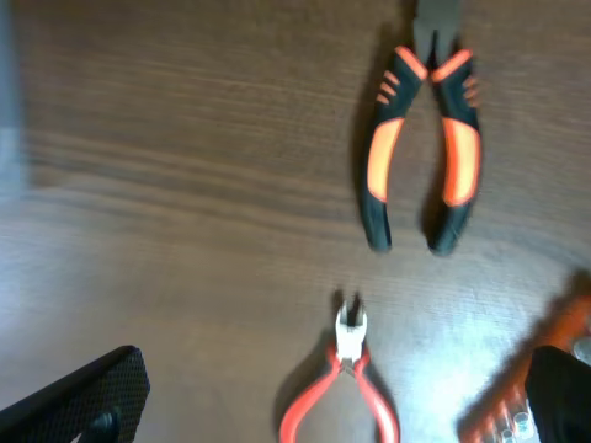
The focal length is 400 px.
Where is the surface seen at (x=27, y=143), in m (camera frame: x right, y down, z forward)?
(-0.135, -0.040, 0.213)

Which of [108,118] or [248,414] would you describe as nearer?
[108,118]

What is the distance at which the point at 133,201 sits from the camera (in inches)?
8.46

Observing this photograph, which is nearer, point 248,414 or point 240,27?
point 240,27

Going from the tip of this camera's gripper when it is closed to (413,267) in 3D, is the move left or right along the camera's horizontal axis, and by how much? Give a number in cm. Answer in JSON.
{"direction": "right", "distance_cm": 5.3}

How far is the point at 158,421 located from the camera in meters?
0.257

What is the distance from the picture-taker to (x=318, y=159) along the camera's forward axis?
19.5 centimetres

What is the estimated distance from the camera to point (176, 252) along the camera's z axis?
220mm

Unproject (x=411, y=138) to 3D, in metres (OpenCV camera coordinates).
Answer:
(0.056, -0.040, 0.186)

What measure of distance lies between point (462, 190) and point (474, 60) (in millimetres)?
58

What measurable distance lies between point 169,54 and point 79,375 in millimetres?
156

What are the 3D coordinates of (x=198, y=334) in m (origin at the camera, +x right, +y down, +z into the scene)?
(-0.054, 0.064, 0.234)

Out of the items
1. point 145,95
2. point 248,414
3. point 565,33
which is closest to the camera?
point 565,33

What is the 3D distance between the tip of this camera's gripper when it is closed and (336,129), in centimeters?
12.4

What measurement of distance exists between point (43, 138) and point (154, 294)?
98mm

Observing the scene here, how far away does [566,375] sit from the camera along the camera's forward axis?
0.245 ft

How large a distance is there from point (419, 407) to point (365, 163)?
0.497 ft

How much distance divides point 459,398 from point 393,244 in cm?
10.4

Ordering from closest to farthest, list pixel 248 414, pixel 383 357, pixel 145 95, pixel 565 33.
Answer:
1. pixel 565 33
2. pixel 145 95
3. pixel 383 357
4. pixel 248 414

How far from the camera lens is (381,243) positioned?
189 mm

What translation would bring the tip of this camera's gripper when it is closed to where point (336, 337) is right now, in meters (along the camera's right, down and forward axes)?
(0.015, 0.031, 0.128)

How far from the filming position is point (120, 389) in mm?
88

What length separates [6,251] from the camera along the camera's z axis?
235 millimetres

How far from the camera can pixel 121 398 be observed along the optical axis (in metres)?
0.088

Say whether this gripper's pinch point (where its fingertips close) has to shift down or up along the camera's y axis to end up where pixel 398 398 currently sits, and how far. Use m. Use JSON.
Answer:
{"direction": "down", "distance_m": 0.069}

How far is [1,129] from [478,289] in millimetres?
257

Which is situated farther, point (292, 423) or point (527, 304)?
point (292, 423)
